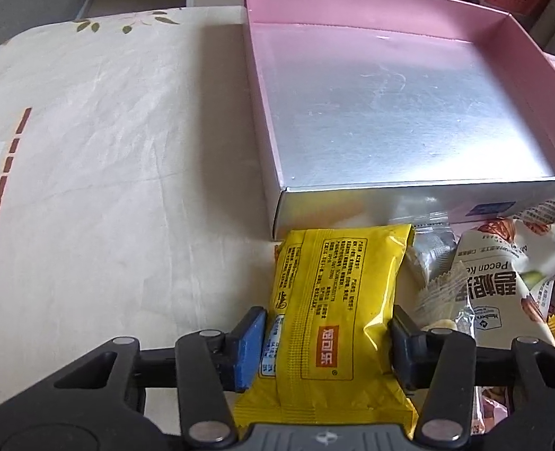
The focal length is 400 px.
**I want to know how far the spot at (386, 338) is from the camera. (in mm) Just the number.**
123

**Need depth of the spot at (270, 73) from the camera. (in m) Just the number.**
0.262

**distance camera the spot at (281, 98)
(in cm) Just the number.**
25.1

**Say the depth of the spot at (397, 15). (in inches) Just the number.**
11.7

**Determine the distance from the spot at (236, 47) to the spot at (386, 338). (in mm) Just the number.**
235

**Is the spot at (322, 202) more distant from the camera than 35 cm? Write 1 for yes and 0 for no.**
0

